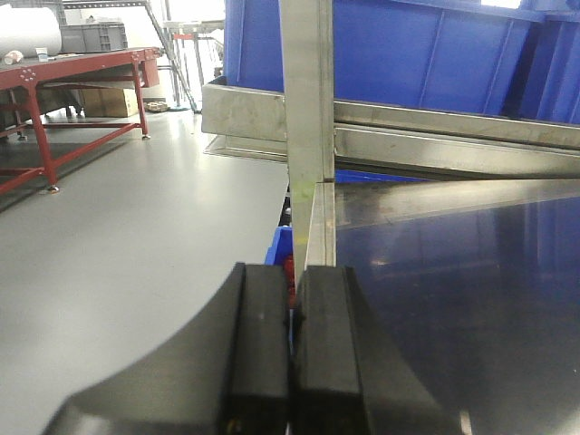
From the lens, the spot at pixel (237, 227) is about 2.018 m away.
The distance from the spot at pixel (67, 365) to the spot at pixel (94, 399) is 1.379 m.
Depth-wise, of the spot at pixel (94, 399) and the spot at pixel (67, 365), the nearer is the spot at pixel (94, 399).
In this photo, of the spot at pixel (316, 61) and the spot at pixel (24, 331), the one closer to the camera is the spot at pixel (316, 61).
